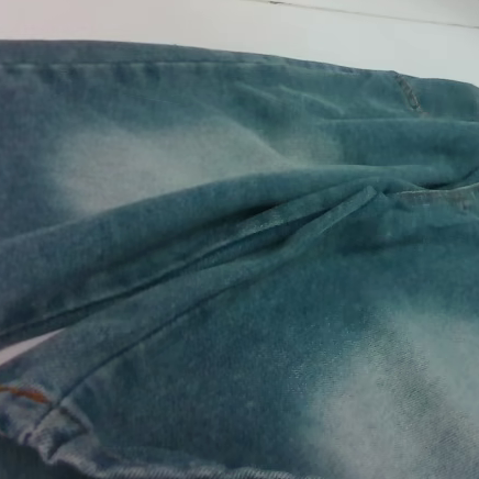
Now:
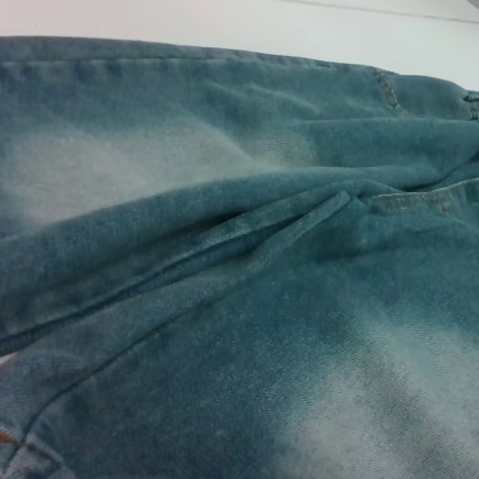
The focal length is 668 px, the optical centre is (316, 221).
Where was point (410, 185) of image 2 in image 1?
[431, 183]
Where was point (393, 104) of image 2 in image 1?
[414, 106]
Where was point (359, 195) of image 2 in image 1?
[385, 190]
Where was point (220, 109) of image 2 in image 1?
[251, 110]
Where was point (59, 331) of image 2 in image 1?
[111, 307]
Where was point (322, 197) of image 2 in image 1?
[349, 192]
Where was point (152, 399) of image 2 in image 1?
[193, 371]
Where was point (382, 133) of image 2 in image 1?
[406, 134]
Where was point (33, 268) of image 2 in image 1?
[87, 250]
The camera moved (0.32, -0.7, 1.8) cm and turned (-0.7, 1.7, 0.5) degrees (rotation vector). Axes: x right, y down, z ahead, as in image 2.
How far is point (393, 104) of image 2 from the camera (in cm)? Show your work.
Match in image 1: (414, 106)
Lens distortion: small
With the camera's turn undone = (414, 106) rotated by (0.7, -1.7, -0.5) degrees = (393, 97)
Shift in y = 97 - 104 = -7 px, too small to triangulate
Estimated depth ≈ 48.3 cm
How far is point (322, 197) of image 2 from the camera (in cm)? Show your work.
Match in image 1: (349, 192)
Lens distortion: small
With the camera's turn undone = (349, 192) rotated by (0.7, -1.7, -0.5) degrees = (329, 184)
Shift in y = 184 - 197 = -13 px
Pixels from centre = 184 - 221 = -37 px
Depth = (focal length × move down - pixels from centre × move ahead) / shift = (668 × (-0.7) - (-37) × 1.8) / (-13) = (-467.6 - (-66.6)) / (-13) = -401 / (-13) = 30.8 cm
